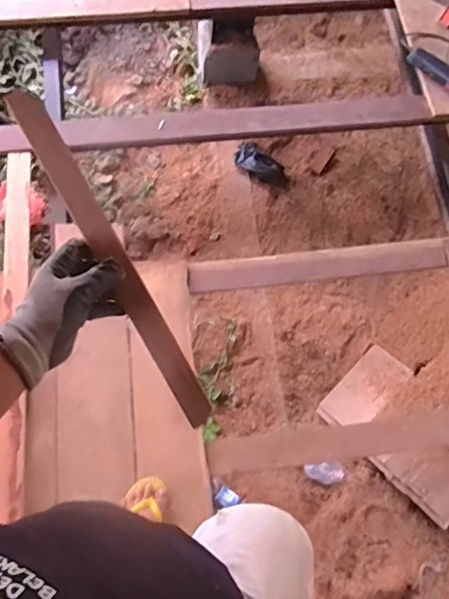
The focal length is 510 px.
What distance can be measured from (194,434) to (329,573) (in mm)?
1186

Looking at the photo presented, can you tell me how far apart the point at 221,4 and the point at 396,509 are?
2056mm

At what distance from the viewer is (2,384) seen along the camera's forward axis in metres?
0.445

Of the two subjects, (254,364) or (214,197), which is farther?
(214,197)

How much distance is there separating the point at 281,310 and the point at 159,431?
117.7 cm

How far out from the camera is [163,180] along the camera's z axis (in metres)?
2.548

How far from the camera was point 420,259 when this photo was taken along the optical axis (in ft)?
5.052

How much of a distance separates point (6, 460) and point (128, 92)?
82.80 inches

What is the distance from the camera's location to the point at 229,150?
2543 millimetres

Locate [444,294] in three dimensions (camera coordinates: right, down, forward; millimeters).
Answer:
(1011, -22, 2433)

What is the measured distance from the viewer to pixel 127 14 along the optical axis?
68.93 inches

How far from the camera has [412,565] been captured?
2115 millimetres

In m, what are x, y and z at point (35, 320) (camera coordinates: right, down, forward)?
(-0.172, 0.019, 0.458)

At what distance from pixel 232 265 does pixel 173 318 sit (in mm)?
222

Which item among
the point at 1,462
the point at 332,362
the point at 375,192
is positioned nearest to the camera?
the point at 1,462

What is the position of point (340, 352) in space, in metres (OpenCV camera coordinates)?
(0.523, 0.240, 2.361)

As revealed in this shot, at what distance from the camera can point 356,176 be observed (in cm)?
259.0

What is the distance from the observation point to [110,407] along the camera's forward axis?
52.41 inches

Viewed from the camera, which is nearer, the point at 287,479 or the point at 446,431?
the point at 446,431

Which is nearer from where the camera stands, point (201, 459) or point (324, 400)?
point (201, 459)

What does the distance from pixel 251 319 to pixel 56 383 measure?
3.743 ft

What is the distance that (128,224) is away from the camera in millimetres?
2458

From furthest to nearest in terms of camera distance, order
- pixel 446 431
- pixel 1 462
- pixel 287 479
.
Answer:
pixel 287 479
pixel 446 431
pixel 1 462
